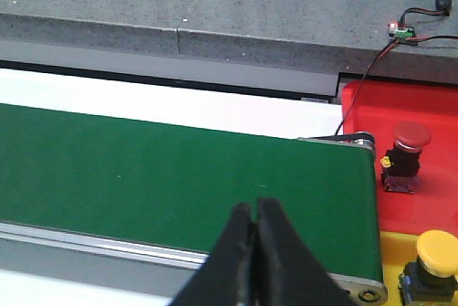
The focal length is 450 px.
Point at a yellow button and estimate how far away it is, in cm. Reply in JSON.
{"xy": [442, 252], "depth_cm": 34.2}
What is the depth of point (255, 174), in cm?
41.7
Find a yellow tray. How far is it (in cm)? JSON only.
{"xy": [399, 251], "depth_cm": 41.7}
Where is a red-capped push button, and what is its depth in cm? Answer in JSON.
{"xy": [411, 135], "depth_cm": 45.5}
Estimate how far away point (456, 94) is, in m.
0.588
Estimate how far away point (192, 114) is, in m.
0.605
